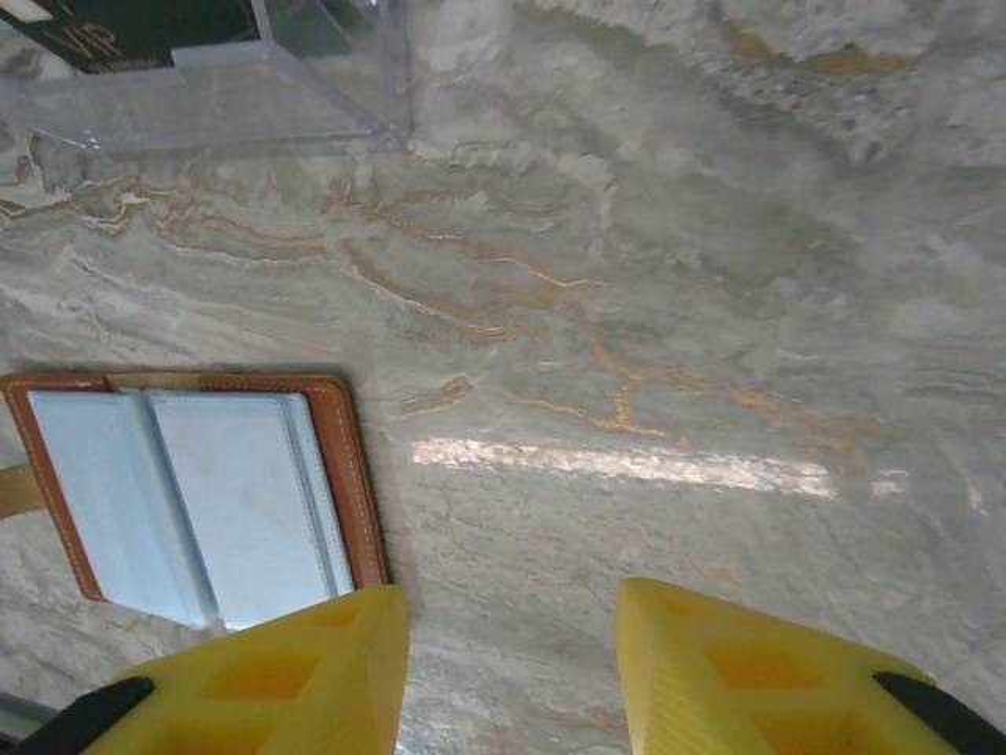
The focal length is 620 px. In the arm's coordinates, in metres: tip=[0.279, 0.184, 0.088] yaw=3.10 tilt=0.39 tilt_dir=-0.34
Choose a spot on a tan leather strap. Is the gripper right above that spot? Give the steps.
Tan leather strap: pixel (19, 488)
Spot straight below the gripper: (615, 425)
Gap right in the image ≈ -0.242 m
Gap up in the image ≈ -0.057 m
Image right, in the arm's axes = (cos(yaw), sin(yaw)) = (cos(3.10), sin(3.10)) = (-0.999, 0.042)
Image up, in the arm's axes = (-sin(yaw), cos(yaw)) = (-0.042, -0.999)
Move = gap right · image right + gap up · image up = -0.242 · (-0.999, 0.042) + (-0.057) · (-0.042, -0.999) = (0.244, 0.047) m
New position = tip + move = (0.279, 0.184) + (0.244, 0.047) = (0.523, 0.231) m
Length of the move = √(0.244² + 0.047²) = 0.248 m
Lined up (within 0.02 m)? 0.248 ≥ 0.02, so no
